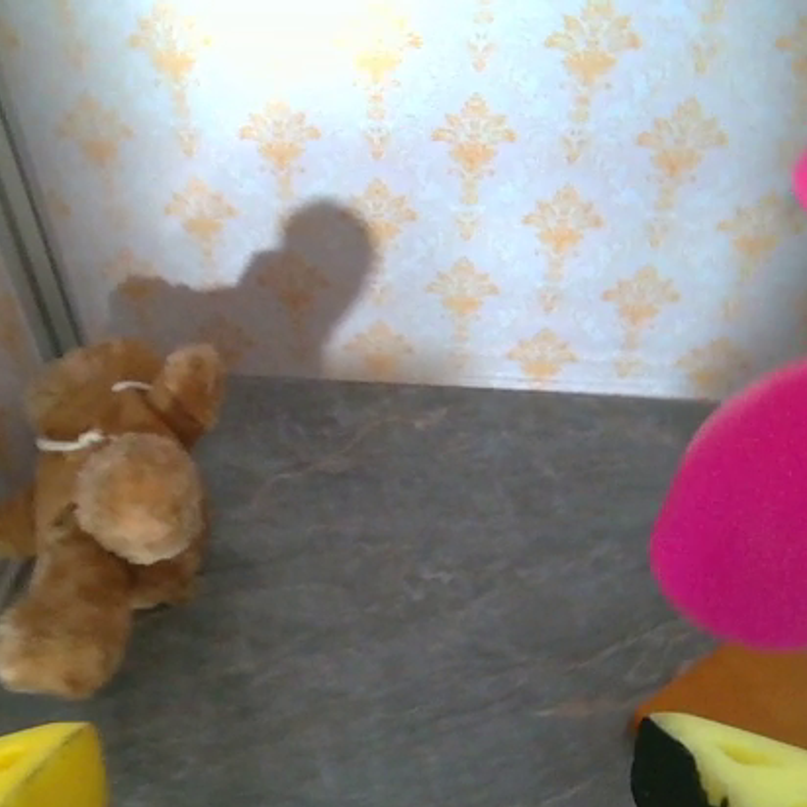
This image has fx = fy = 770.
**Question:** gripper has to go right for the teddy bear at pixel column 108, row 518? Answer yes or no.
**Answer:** No.

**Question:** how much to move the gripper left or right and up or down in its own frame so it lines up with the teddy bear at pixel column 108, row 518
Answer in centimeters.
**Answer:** 13.3 centimeters to the left and 12.0 centimeters down.

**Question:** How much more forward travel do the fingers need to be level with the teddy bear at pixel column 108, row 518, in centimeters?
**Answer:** 27.1 centimeters.

